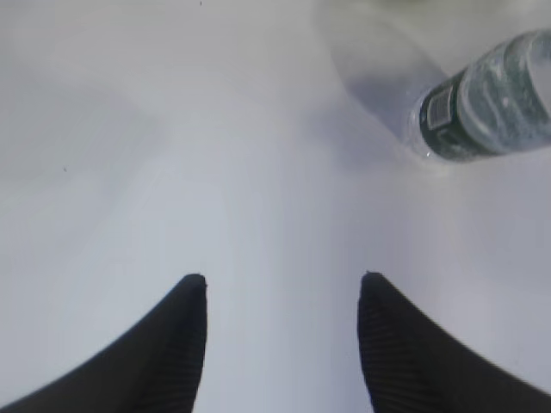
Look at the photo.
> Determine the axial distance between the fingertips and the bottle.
around 11.3 cm
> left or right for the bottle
right
